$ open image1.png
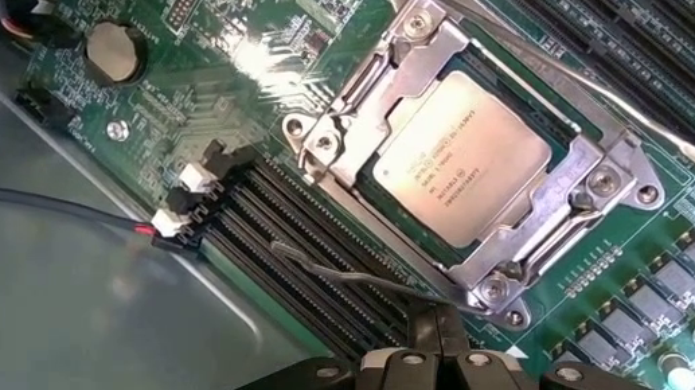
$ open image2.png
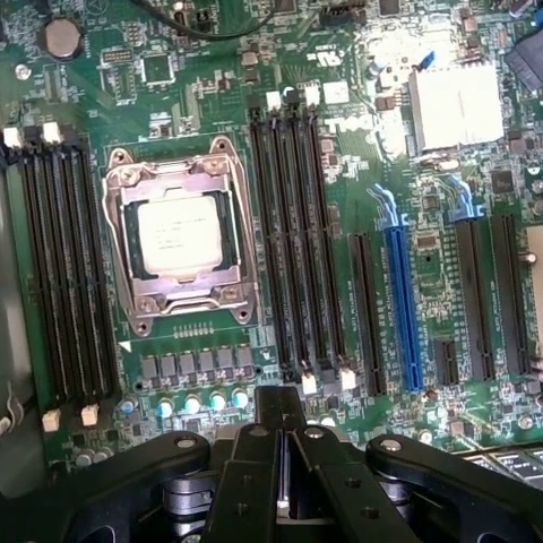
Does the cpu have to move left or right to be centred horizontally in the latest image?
right
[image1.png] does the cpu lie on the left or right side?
right
